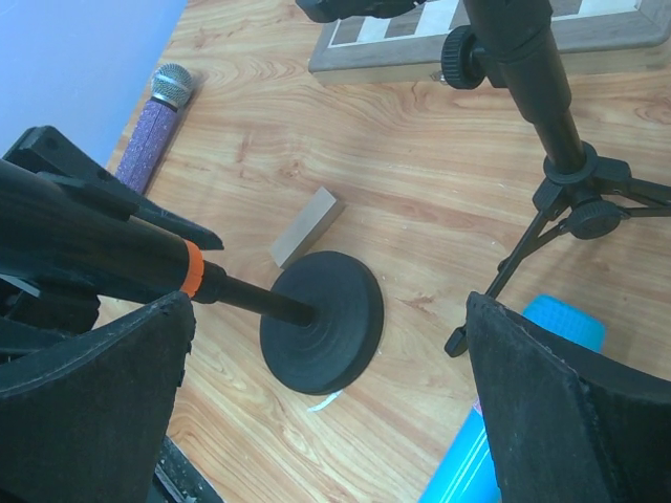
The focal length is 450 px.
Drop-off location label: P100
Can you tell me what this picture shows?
Dark gripper fingers hover over a wood-patterned surface holding a black stand with a round base, a black tripod-like stand, a purple microphone, a small block and a bright blue cylindrical object.

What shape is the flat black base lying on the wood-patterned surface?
Round, like a disc.

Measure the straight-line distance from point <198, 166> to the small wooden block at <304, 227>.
Roughly 225 millimetres

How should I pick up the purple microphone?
Grip it gently around its purple handle and avoid pressing on the mesh head.

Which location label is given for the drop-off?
P100

